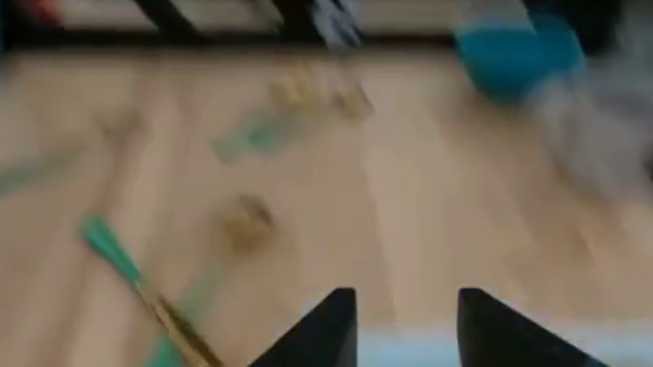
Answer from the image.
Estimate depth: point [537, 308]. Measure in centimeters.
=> 40.6 cm
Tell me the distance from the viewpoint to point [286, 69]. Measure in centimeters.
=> 71.7 cm
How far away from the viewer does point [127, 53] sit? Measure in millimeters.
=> 740 mm
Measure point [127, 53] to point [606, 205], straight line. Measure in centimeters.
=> 62.1 cm
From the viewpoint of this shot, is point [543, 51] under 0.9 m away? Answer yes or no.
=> Yes
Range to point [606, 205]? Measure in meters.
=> 0.511 m
